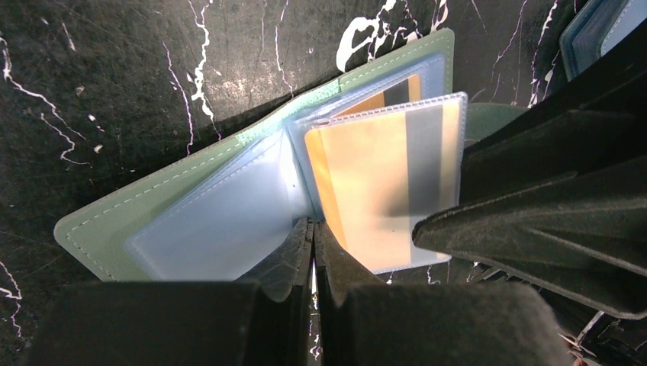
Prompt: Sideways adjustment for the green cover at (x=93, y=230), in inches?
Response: Roughly 2.6in left.

